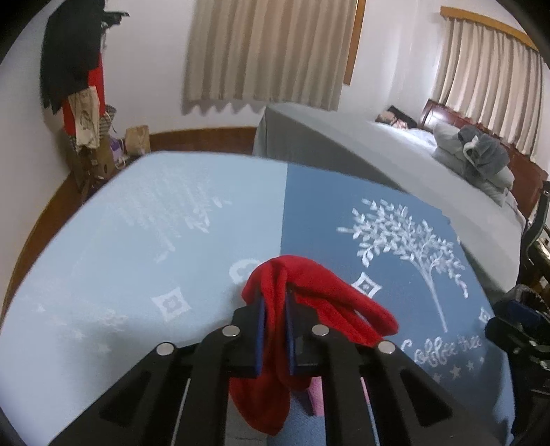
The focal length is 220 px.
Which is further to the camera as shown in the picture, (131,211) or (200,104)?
(200,104)

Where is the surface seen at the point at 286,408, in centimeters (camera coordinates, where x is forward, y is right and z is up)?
(8.4, 0.6, -10.0)

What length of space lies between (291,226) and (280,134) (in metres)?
1.20

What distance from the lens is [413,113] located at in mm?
2120

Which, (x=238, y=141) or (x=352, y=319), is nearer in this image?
(x=352, y=319)

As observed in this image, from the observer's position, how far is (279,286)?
0.372 feet

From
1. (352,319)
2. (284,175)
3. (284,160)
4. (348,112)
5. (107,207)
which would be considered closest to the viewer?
(352,319)

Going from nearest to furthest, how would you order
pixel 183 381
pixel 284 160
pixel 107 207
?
pixel 183 381 → pixel 107 207 → pixel 284 160

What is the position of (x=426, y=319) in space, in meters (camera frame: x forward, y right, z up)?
(0.154, 0.148, -0.091)

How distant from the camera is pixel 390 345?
61 millimetres

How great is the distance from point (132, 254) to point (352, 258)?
21.7 centimetres

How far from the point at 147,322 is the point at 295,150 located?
1.18 meters

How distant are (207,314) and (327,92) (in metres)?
2.32

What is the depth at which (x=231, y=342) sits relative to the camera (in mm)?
69

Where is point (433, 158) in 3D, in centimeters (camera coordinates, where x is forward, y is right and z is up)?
(123.3, 119.0, 50.3)

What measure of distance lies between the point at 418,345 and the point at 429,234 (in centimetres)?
20.3

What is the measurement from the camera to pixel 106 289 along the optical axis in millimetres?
133

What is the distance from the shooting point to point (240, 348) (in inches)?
2.67

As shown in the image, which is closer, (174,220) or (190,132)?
(174,220)

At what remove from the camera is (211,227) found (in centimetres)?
21.4

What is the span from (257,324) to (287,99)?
2.13 m

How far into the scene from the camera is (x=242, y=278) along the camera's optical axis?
17.1 cm

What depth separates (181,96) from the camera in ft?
4.91
